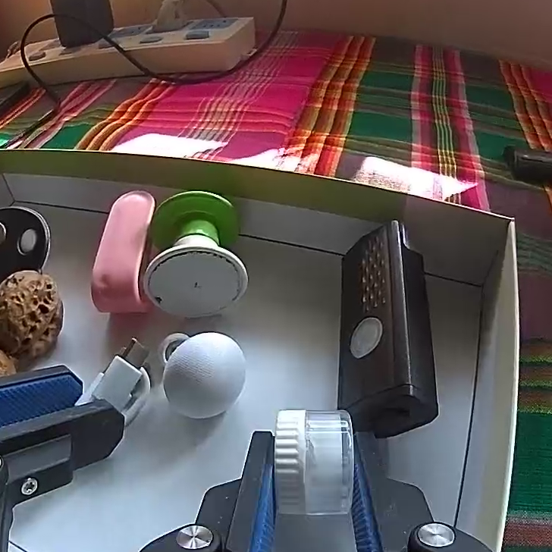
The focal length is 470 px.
the black remote at (388, 381) - width ... 0.026 meters
